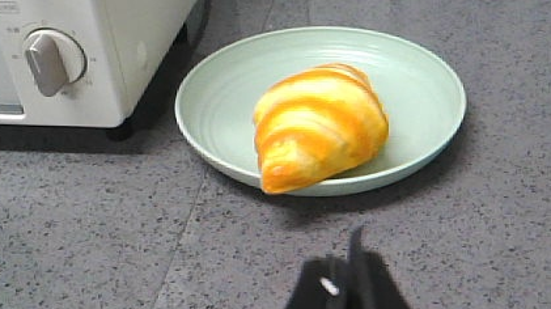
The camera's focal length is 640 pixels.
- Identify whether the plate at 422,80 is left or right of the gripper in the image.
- right
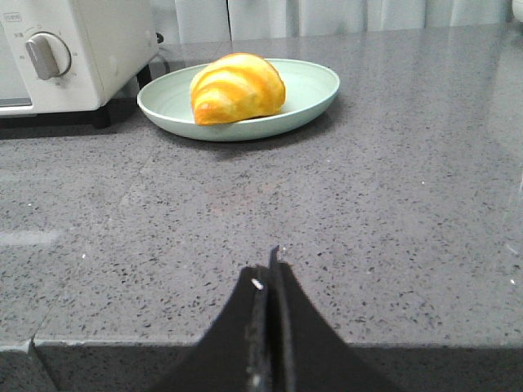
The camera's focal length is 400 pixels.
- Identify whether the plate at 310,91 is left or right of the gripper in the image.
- right
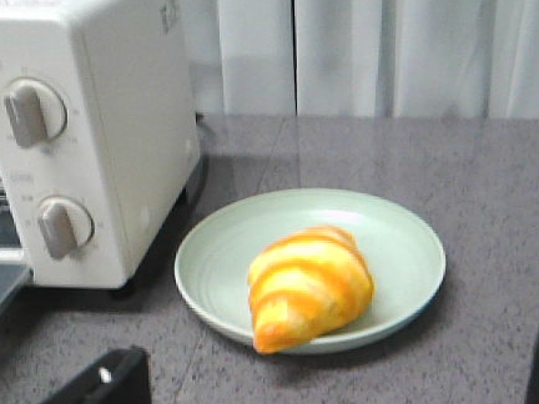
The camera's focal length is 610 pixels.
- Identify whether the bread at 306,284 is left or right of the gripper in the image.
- left
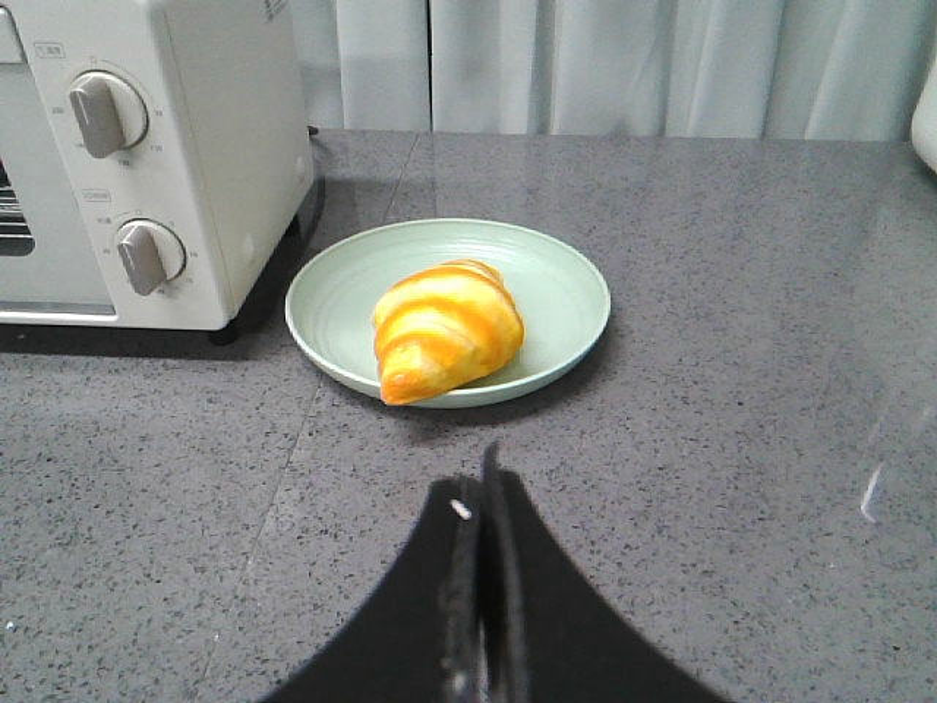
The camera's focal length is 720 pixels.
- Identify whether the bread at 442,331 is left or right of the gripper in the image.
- left
